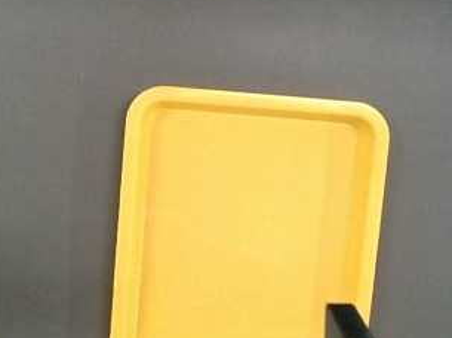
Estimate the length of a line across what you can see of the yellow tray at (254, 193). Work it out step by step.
Physical span: about 26.5 cm
Edges: (118, 244), (373, 264)
Apparent span = sqrt((373 - 118)^2 + (264 - 244)^2) = 256 px
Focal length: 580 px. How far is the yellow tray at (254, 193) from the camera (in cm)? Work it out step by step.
Distance = focal length * physical span / apparent span = 580 * 26.5 / 256 = 60.0 cm
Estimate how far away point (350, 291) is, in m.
0.607
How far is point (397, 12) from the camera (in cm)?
60.0
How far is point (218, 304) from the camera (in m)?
0.614
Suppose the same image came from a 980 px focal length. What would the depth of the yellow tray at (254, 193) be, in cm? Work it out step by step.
Distance = focal length * physical span / apparent span = 980 * 26.5 / 256 = 101.4 cm
